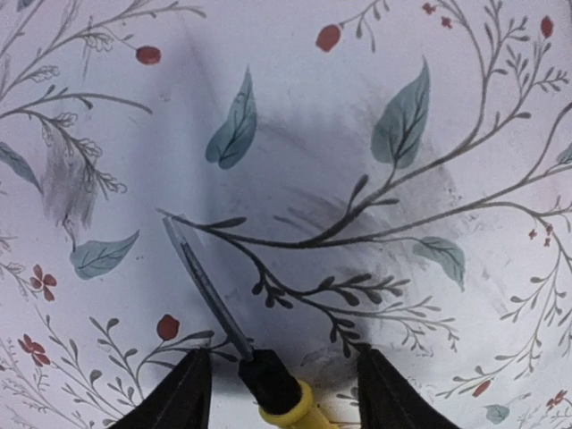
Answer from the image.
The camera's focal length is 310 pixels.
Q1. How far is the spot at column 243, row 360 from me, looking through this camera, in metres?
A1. 0.094 metres

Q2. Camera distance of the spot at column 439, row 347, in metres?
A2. 0.093 metres

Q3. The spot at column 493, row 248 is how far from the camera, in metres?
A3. 0.084 metres

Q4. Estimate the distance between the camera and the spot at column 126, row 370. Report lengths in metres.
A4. 0.097 metres

